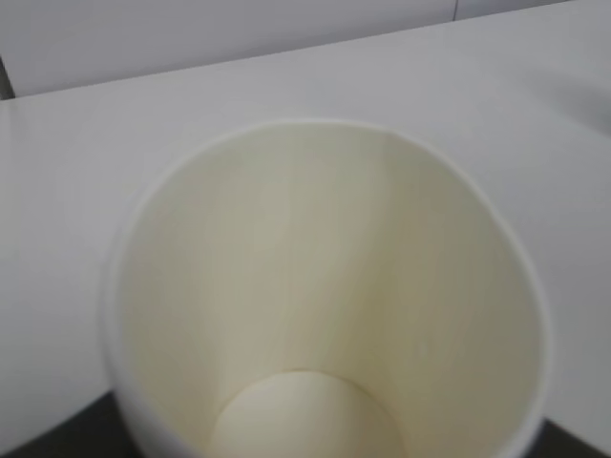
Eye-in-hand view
**Question:** Which is farther from the spot the photo was taken from, point column 37, row 259 or point column 129, row 37?
**Answer:** Point column 129, row 37

**Question:** Between point column 572, row 205 and point column 438, row 65, which is at greater depth?
**Answer:** Point column 438, row 65

**Question:** In this picture, how far from the camera is point column 333, row 111? A rough figure will do.
**Answer:** 307 mm

**Question:** the camera and point column 291, row 29 less than 200 mm apart? Answer yes or no.
**Answer:** No

**Question:** In this image, is point column 392, row 43 over 160 mm away from the camera? Answer yes or no.
**Answer:** Yes

